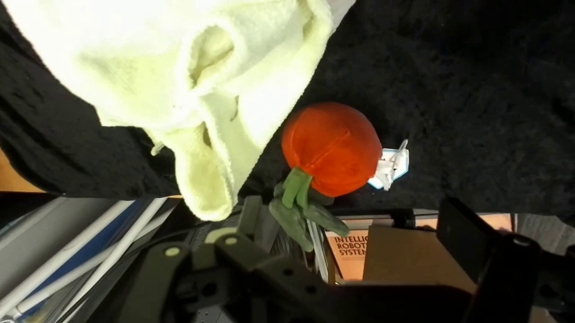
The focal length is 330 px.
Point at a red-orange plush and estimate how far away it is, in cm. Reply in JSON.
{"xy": [330, 140], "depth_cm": 25.0}
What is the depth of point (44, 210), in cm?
103.3
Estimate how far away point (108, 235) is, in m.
1.088
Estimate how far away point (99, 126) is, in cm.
40.6
